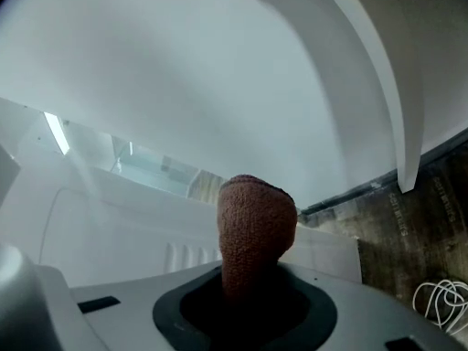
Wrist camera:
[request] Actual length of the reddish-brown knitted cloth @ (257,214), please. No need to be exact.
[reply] ~3 in
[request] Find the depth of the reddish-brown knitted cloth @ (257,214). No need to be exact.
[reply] ~3 in
